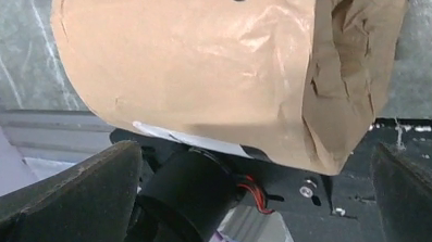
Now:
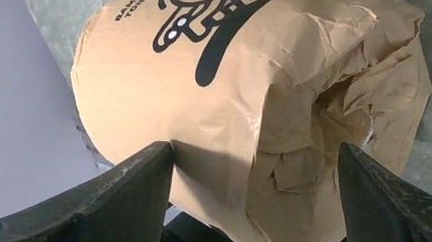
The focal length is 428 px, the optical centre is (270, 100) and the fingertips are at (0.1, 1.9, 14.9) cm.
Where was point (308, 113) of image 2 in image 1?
[330, 22]
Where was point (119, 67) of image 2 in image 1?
[124, 2]
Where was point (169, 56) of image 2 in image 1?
out of view
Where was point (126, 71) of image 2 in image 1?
[135, 4]
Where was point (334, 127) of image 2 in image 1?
[341, 42]
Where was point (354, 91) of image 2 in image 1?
[357, 5]
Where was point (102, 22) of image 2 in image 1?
out of view
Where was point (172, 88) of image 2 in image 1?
[201, 9]
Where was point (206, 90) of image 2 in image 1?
[244, 3]
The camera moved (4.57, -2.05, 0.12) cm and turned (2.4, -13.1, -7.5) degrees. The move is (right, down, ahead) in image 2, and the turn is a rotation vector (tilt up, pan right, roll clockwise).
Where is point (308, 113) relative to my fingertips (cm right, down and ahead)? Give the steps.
Match in image 1: (330, 22)
Lens distortion: small
With the camera's turn undone = (330, 22) rotated by (-2.4, 13.1, 7.5) degrees = (443, 52)
Parallax in x = 443 − 308 = 135 px
Pixels from centre = 443 − 270 = 173 px
Depth = (focal length × move right − pixels from centre × move ahead) ÷ parallax = (428 × 4.57 − 173 × 0.12) ÷ 135 = (1955.96 − 20.76) ÷ 135 = 1935.2 ÷ 135 = 14.3 cm
Right of the camera = (x − centre x) × depth ÷ focal length = (308 − 270) × 14.3 ÷ 428 = 1.3 cm
Down from the camera = (y − centre y) × depth ÷ focal length = (113 − 100) × 14.3 ÷ 428 = 0.4 cm
Offset = (right, down, depth) − fingertips = (1.3, 0.4, 14.3) − (0.1, 1.9, 14.9) = (1.2, -1.5, -0.6) cm
Between the fingers? maybe
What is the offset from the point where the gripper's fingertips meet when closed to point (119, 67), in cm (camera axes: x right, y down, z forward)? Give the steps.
Match in image 1: (124, 2)
Lens distortion: small
With the camera's turn undone = (124, 2) rotated by (-2.4, 13.1, 7.5) degrees = (239, 14)
Parallax in x = 239 − 119 = 120 px
Pixels from centre = 239 − 270 = -31 px
Depth = (focal length × move right − pixels from centre × move ahead) ÷ parallax = (428 × 4.57 − (-31) × 0.12) ÷ 120 = (1955.96 − (-3.72)) ÷ 120 = 1959.68 ÷ 120 = 16.3 cm
Right of the camera = (x − centre x) × depth ÷ focal length = (119 − 270) × 16.3 ÷ 428 = -5.8 cm
Down from the camera = (y − centre y) × depth ÷ focal length = (67 − 100) × 16.3 ÷ 428 = -1.3 cm
Offset = (right, down, depth) − fingertips = (-5.8, -1.3, 16.3) − (0.1, 1.9, 14.9) = (-5.9, -3.2, 1.4) cm
Between the fingers? no
